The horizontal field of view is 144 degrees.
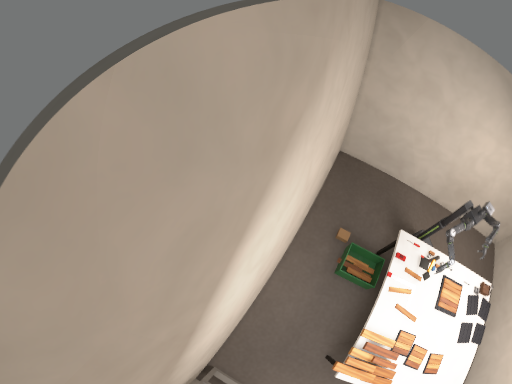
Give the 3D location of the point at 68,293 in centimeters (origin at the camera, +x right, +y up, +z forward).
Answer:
(-23.2, -12.6, 15.1)

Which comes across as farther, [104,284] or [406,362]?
[406,362]

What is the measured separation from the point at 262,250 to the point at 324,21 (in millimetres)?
1085

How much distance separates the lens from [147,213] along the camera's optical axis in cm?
24.4

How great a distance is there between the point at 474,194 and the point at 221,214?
4.249m

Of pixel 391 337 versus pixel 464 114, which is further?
pixel 464 114

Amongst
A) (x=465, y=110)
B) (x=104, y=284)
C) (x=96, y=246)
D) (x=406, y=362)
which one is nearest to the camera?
(x=96, y=246)

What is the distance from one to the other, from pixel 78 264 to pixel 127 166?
134mm

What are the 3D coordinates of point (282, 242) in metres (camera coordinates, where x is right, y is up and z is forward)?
(0.243, -0.462, 1.810)

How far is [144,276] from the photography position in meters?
0.286

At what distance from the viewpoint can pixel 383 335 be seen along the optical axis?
1406 mm

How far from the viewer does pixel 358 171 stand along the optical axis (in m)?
3.315

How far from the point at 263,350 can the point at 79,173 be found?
280.4 centimetres

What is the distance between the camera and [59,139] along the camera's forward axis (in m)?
0.107

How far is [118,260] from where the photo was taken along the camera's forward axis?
22.2cm

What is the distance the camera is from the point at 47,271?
12.2cm

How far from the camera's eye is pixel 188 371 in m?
1.100

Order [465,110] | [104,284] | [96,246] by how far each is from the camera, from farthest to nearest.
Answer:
[465,110], [104,284], [96,246]

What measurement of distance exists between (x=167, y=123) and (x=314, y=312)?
2.767 m

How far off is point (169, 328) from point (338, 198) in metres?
3.069

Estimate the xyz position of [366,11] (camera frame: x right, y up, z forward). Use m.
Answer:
(0.786, 1.284, 0.879)

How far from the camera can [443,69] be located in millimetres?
1369

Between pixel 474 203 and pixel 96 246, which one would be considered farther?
pixel 474 203
